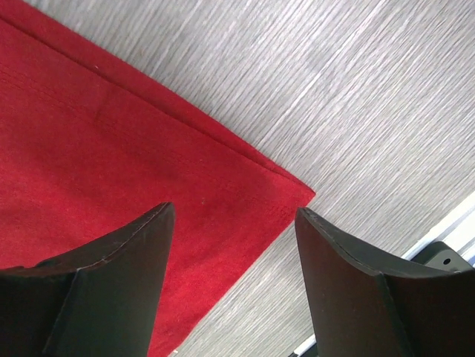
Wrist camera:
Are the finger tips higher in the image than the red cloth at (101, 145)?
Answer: no
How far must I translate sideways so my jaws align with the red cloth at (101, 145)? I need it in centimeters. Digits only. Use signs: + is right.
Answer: -6.9
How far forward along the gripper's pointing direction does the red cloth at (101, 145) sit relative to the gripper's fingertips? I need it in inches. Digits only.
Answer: 1.1
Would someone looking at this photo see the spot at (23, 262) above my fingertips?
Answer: no
